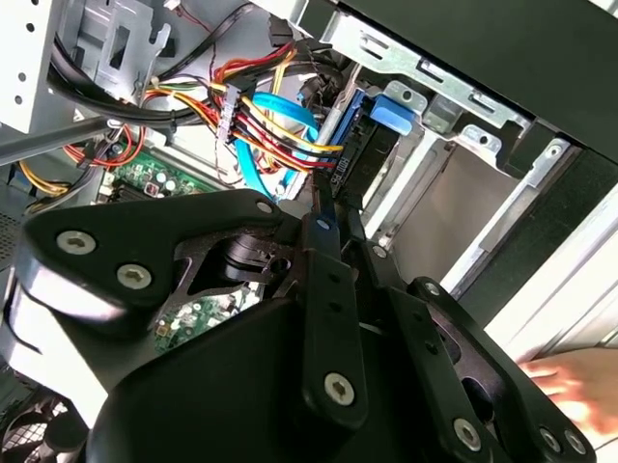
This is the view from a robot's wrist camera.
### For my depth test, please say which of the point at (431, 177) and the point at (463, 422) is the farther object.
point at (431, 177)

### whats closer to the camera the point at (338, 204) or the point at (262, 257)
point at (262, 257)

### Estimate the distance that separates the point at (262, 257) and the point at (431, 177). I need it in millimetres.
245

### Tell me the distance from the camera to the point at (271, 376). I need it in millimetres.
68

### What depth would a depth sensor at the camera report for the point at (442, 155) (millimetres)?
313

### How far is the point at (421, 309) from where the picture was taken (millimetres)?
97

